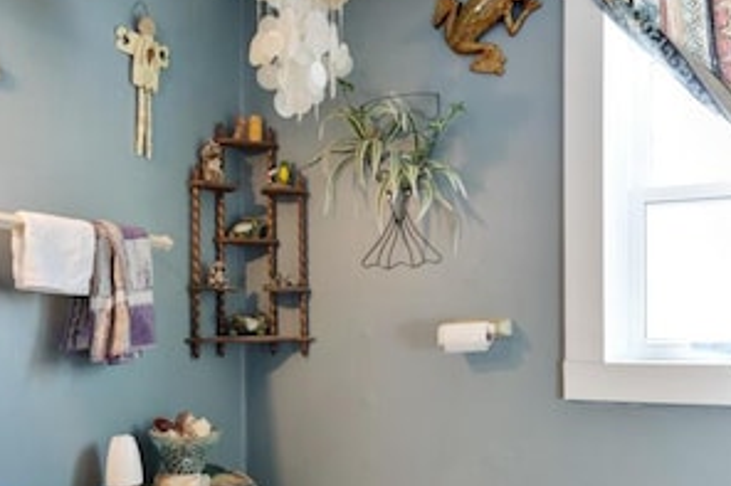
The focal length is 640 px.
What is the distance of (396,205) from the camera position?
5.77ft

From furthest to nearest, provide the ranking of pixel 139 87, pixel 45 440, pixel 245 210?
pixel 245 210 → pixel 139 87 → pixel 45 440

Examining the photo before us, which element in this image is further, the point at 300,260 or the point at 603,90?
the point at 300,260

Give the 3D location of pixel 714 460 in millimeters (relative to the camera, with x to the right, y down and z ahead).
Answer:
(803, 498, 1363)

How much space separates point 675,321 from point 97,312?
133cm

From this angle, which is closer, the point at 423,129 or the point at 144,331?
the point at 144,331

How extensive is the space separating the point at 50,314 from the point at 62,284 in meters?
0.16

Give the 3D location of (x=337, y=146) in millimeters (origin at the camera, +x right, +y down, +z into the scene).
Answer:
(-66, -262, 1850)

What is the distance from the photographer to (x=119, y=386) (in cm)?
155

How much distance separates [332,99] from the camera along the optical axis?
188cm

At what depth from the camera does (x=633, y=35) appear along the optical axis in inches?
59.4

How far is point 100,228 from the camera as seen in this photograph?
140 centimetres

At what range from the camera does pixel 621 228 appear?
158cm

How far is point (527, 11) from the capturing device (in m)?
1.66

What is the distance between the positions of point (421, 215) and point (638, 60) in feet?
2.24

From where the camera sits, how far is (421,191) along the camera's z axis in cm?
170

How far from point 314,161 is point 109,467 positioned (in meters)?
0.95

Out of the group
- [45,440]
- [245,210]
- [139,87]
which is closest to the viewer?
[45,440]

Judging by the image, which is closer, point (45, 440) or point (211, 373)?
point (45, 440)

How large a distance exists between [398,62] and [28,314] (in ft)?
3.58

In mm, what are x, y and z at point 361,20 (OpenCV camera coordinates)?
(4, -615, 1873)

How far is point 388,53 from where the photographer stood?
182cm

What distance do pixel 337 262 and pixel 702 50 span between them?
3.48ft
